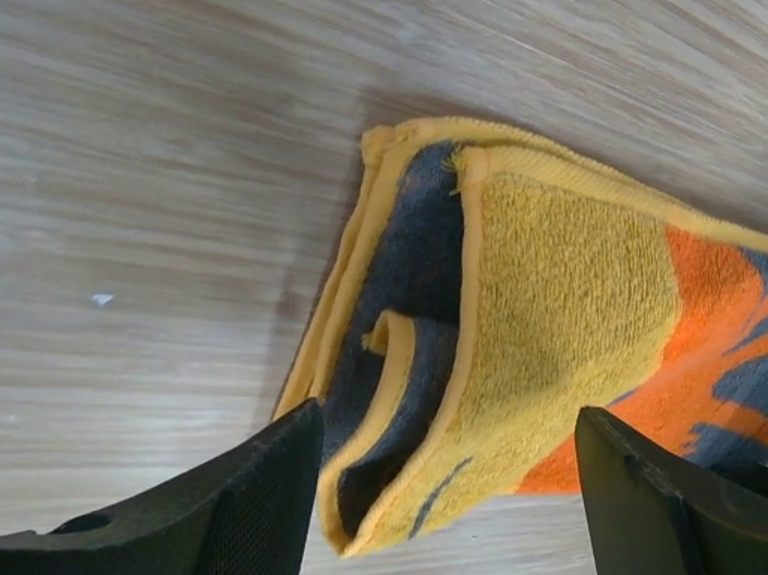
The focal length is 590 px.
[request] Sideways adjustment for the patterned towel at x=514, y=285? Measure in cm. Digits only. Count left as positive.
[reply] -1.5
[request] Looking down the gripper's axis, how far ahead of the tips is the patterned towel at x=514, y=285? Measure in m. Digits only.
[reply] 0.023
